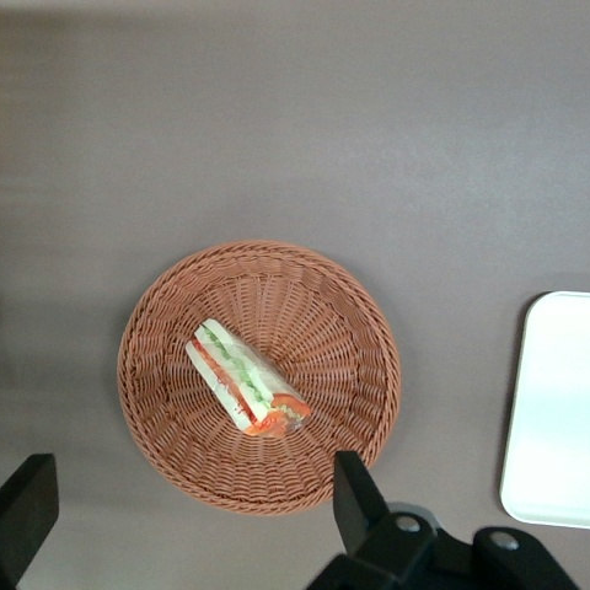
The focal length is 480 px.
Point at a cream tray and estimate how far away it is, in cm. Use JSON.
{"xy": [583, 407], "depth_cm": 51.6}
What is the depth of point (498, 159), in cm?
49.0
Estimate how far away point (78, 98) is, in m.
0.519
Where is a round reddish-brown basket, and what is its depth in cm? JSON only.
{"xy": [337, 346], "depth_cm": 51.9}
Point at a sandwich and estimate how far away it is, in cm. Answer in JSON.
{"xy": [245, 380], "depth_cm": 44.0}
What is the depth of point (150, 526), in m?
0.587
